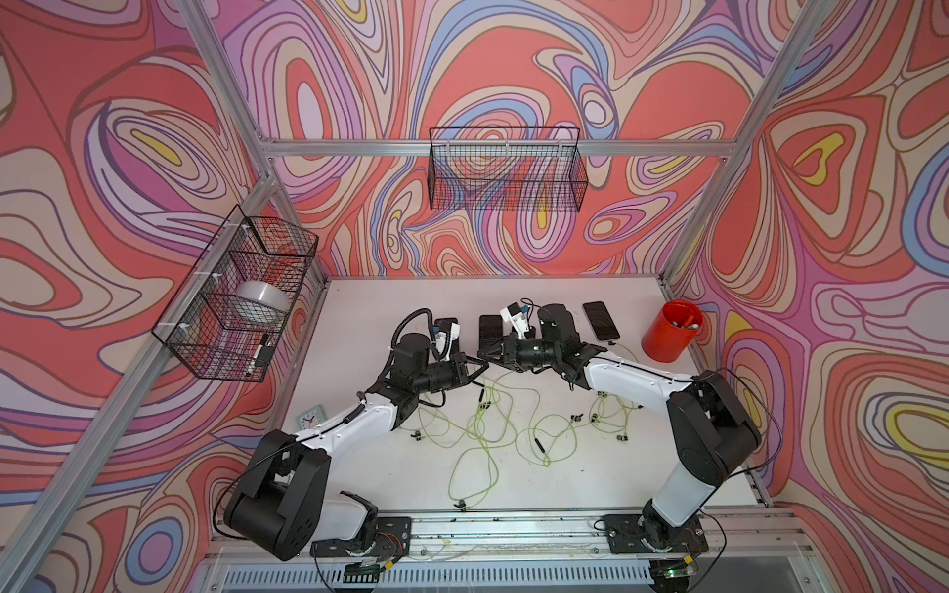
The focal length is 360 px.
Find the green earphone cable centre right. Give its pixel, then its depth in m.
(533, 427), 0.899 m
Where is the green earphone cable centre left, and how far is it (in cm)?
(469, 505), 79.5 cm
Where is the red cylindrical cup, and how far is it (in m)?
(677, 323), 1.013 m
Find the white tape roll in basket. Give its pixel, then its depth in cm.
(266, 293), 75.3 cm
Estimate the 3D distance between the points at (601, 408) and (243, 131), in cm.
109.7
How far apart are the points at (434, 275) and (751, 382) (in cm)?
94.9
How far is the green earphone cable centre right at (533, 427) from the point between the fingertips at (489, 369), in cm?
21.2
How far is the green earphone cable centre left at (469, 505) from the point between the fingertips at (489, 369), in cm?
29.9
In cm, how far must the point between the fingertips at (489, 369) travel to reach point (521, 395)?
19.1
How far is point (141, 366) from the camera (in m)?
0.584
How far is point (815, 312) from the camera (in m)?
0.714
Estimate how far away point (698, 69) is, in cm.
80.1
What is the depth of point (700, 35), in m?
0.755
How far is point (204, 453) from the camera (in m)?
0.745
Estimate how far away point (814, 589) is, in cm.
69.7
